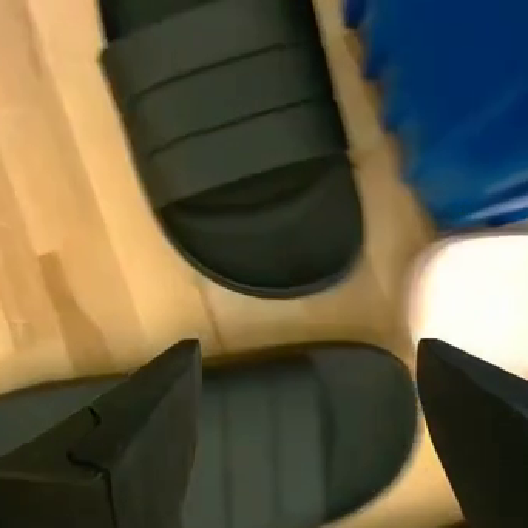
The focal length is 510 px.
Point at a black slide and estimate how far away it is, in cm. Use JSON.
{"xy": [212, 60], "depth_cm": 22.3}
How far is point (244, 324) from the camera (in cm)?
28.2
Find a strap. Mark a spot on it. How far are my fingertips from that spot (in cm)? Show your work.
Where the fingertips would meet: pixel (323, 360), depth ~ 10.9 cm
Strap: pixel (292, 136), depth ~ 23.1 cm
Ahead = object depth - fingertip depth = 23.1 - 10.9 = 12.2 cm
Right of the fingertips ~ -0.2 cm
Down from the fingertips ~ -8.2 cm
Distance = sqrt(ahead**2 + right**2 + down**2) = sqrt(12.2**2 + (-0.2)**2 + (-8.2)**2) = 14.7 cm
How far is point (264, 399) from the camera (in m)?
0.240
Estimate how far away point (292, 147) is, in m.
0.233
